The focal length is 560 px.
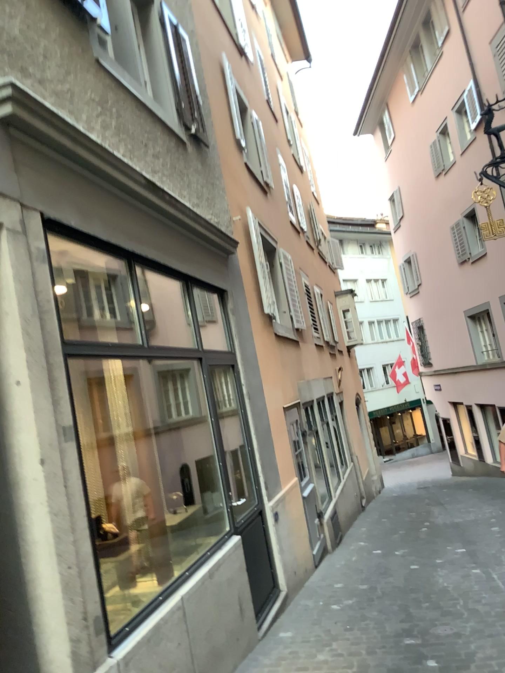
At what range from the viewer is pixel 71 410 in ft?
9.11

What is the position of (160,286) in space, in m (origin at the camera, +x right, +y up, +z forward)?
(-0.76, 0.39, 4.58)

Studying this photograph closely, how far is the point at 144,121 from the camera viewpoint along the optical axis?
4441mm

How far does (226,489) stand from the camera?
15.5 ft

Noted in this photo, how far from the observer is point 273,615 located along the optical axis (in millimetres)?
4902

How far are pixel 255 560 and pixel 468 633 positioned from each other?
1.72m

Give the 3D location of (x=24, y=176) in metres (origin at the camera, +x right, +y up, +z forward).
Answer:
(-1.15, 0.79, 2.81)

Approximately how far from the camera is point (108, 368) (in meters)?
4.32

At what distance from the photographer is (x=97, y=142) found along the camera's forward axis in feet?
11.5

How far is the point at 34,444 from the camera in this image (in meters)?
2.52

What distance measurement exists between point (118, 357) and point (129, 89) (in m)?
2.23

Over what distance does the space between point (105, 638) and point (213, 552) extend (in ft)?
4.81

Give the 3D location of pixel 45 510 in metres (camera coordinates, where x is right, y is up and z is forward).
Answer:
(-0.92, -0.78, 2.48)

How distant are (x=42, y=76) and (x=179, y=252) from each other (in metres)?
1.78

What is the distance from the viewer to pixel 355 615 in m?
4.60

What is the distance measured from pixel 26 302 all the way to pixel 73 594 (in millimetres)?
1342

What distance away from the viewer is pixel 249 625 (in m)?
4.41

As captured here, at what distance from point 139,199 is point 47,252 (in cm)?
130
